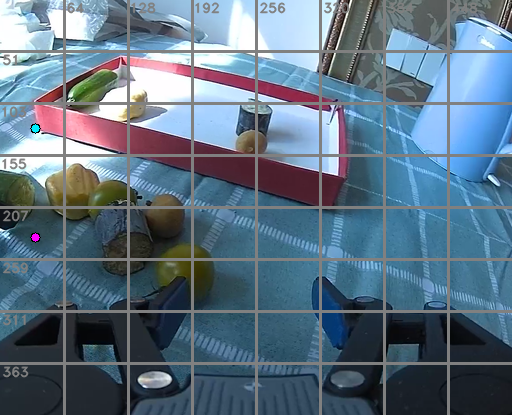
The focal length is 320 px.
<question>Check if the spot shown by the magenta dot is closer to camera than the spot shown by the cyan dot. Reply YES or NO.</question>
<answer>YES.</answer>
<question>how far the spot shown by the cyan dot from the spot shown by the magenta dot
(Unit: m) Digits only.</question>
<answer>0.17</answer>
